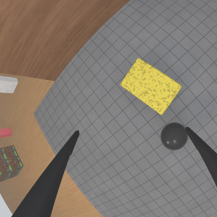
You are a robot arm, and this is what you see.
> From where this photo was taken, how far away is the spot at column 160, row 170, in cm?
26.1
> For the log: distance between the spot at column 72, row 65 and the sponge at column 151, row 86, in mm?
221
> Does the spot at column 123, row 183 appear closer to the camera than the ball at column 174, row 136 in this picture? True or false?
false
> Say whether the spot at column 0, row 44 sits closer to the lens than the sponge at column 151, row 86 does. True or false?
false
